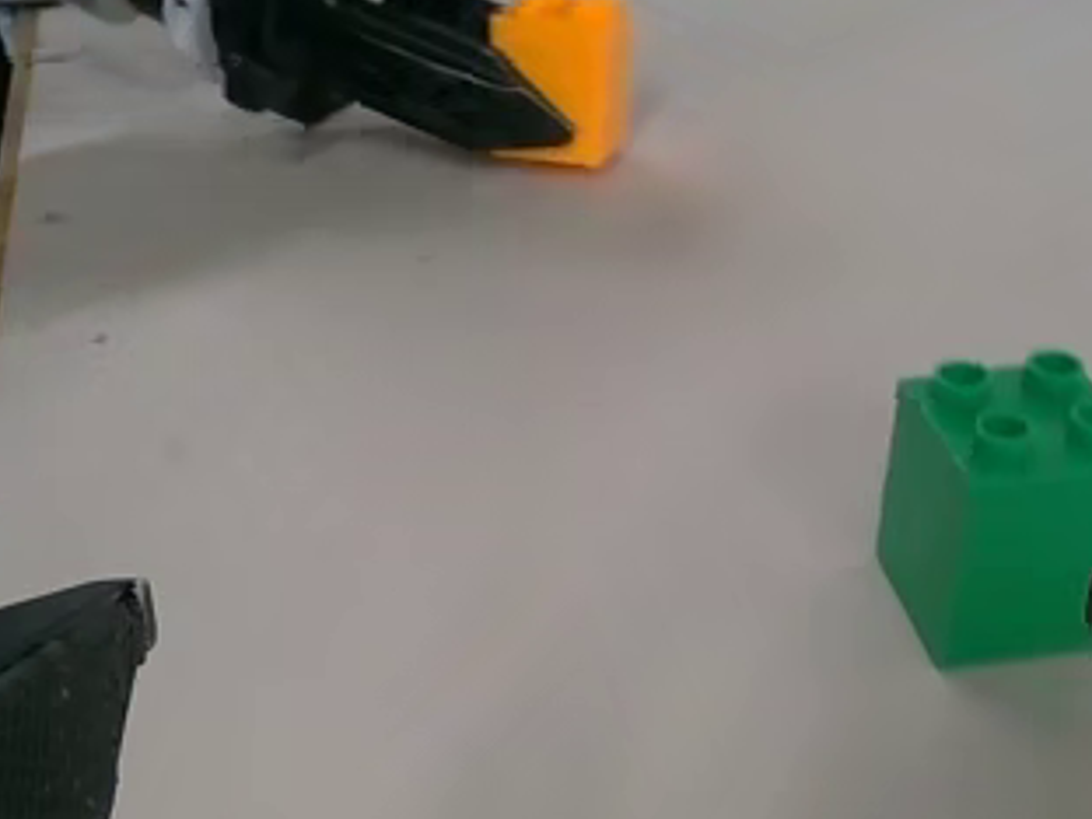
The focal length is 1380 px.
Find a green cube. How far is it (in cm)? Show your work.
Position in the image: (1020, 505)
Edge pixels: (1003, 366), (1038, 661)
Size in pixels = sqrt((1038 - 1003)**2 + (661 - 366)**2) = 297 px
Real size ~ 5.0 cm
Distance from the camera = focal length * real size / size in pixels = 1380 * 5.0 / 297 = 23.2 cm
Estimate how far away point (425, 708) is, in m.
0.226
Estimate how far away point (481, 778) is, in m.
0.213
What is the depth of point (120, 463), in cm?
28.4
